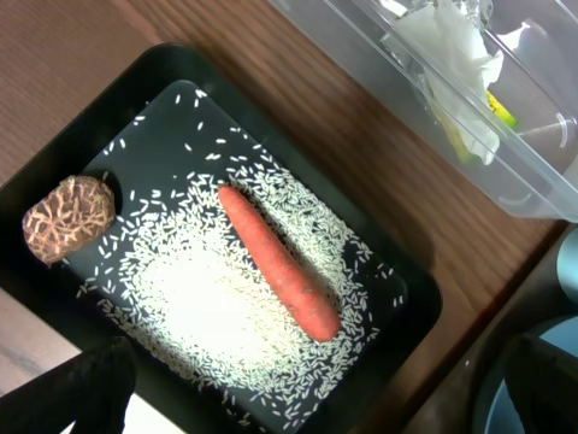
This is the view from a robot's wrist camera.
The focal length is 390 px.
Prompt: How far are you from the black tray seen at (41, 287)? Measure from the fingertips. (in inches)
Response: Approximately 9.9 in.

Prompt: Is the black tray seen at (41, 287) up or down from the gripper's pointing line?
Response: Down.

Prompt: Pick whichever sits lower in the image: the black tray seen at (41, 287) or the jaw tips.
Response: The jaw tips.

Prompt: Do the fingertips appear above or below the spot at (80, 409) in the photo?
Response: Above.

